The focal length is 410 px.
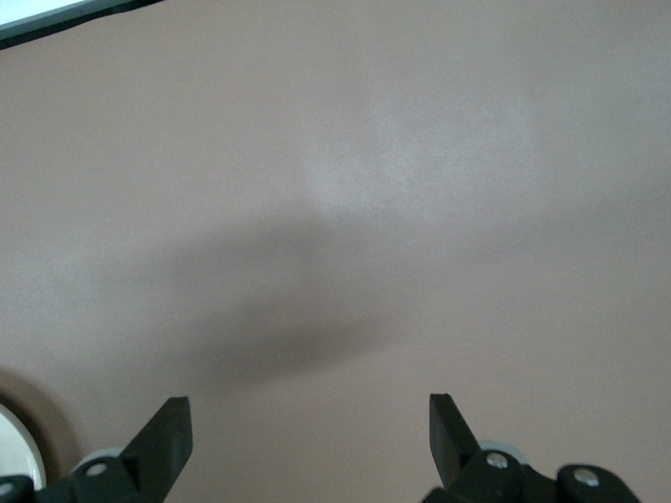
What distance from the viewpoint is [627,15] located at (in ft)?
1.11

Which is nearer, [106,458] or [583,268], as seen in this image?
[106,458]

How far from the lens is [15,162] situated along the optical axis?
0.35 m

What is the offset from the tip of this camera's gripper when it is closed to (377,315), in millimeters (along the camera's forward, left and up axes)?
(200, -46, 4)

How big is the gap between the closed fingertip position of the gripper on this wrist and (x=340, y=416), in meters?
0.23

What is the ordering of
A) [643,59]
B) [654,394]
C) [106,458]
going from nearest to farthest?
[106,458]
[643,59]
[654,394]

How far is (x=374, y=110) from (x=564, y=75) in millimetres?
165

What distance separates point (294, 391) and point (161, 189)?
216 mm

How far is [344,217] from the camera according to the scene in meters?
0.36

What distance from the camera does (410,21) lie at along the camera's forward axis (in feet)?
1.12

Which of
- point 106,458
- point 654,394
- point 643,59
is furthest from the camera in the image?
point 654,394

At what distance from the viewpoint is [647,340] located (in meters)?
0.36

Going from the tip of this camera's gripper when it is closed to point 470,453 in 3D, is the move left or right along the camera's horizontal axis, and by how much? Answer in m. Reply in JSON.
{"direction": "right", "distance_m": 0.048}

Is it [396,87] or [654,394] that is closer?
[396,87]

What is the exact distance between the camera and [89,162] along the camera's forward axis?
1.156 ft

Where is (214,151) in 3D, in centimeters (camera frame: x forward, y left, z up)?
(35.1, 10.7, 8.8)

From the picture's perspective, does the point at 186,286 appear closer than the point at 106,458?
No

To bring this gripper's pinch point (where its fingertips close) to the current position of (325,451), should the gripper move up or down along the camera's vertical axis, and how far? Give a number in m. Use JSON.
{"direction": "down", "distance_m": 0.124}

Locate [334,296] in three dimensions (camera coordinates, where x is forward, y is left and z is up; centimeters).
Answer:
(36.2, 0.3, -3.8)

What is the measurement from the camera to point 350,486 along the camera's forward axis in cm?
37.8

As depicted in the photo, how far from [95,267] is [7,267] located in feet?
0.26

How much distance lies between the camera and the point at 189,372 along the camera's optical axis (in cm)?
36.9

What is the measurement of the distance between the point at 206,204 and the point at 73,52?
0.559ft

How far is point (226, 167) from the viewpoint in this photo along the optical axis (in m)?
0.35

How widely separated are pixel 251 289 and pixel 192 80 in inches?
7.40

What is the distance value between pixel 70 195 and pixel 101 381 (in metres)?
0.17

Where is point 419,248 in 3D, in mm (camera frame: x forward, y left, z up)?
(358, -72, 4)
